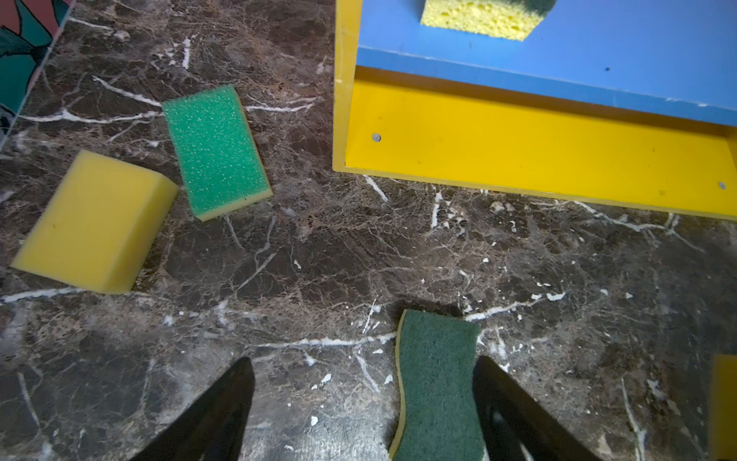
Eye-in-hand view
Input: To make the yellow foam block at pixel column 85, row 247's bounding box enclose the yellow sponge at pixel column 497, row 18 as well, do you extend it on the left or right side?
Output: right
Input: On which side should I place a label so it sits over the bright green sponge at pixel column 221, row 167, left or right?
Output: left
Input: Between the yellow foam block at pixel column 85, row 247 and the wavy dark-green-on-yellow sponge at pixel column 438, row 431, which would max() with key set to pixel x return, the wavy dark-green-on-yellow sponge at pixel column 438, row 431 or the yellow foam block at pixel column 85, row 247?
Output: the wavy dark-green-on-yellow sponge
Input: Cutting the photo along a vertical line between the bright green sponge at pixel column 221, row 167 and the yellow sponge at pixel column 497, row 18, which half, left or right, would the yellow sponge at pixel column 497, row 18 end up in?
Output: right
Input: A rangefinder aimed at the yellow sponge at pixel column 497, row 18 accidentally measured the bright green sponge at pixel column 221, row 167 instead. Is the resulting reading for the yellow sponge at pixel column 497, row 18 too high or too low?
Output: too high
